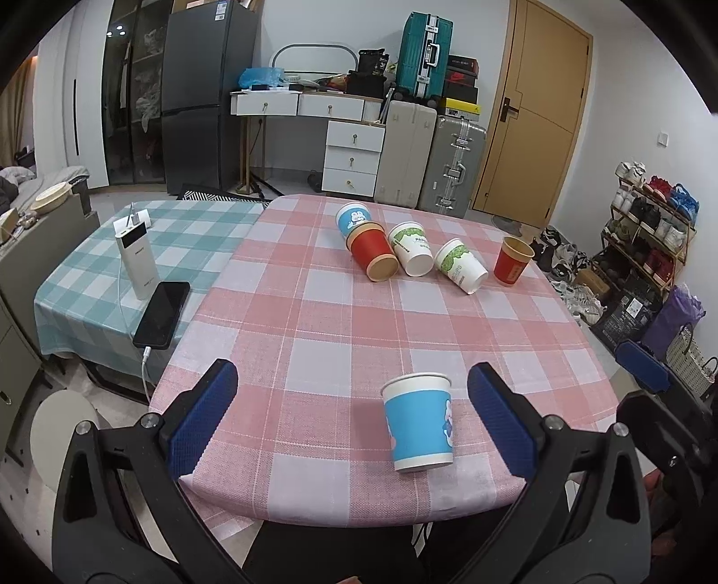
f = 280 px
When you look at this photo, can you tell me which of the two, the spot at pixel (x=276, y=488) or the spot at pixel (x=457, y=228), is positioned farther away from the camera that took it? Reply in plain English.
The spot at pixel (x=457, y=228) is deeper.

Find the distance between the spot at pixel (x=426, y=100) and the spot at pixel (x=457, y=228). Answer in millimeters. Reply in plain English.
Close to 1245 mm.

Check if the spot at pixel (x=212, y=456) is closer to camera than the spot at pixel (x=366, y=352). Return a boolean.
true

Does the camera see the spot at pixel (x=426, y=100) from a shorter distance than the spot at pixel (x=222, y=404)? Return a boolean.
false

